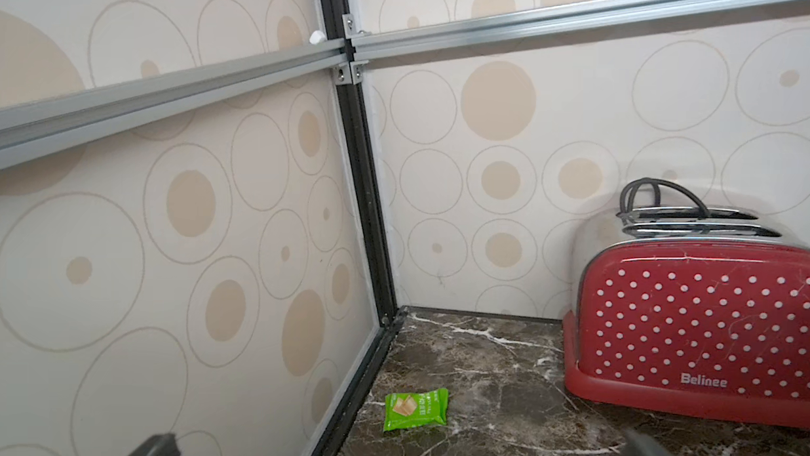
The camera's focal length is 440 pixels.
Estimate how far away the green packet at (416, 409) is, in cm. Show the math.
Physical size ≈ 7.9 cm
Endpoints: (385, 413), (446, 406)
Apparent size = √((446 − 385)² + (413 − 406)²) = 61 px
Depth = focal length × physical size / apparent size = 440 × 7.9 / 61 = 57.0 cm
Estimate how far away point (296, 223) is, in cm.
57.2
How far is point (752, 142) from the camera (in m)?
0.550
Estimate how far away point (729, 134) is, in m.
0.554
